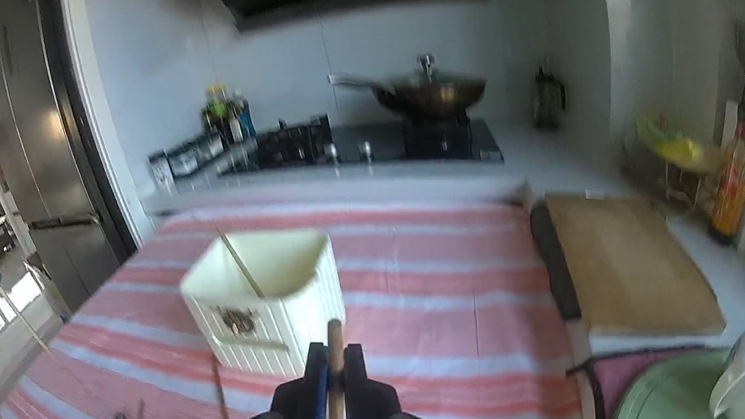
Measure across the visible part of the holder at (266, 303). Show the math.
True size ≈ 18.4 cm
Edge pixels: (259, 230), (266, 375)
Apparent size = sqrt((266 - 259)^2 + (375 - 230)^2) = 145 px
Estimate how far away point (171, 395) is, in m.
0.395
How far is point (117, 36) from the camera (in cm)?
74.8
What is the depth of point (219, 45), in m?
1.160
